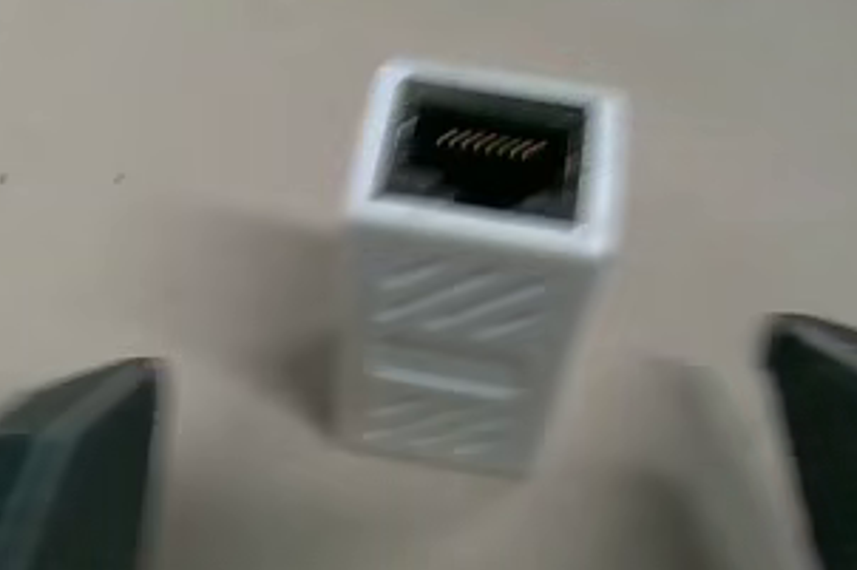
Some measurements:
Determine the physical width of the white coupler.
1.9 centimetres
